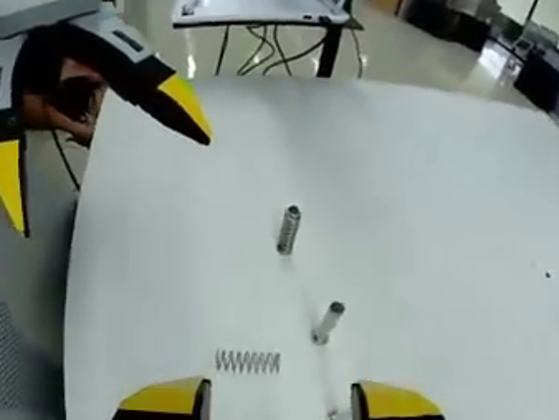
the surface at x=100, y=291 z-depth - 28.7 centimeters
the surface at x=315, y=391 z-depth - 25.7 centimeters
the surface at x=53, y=9 depth estimate - 15.3 centimeters
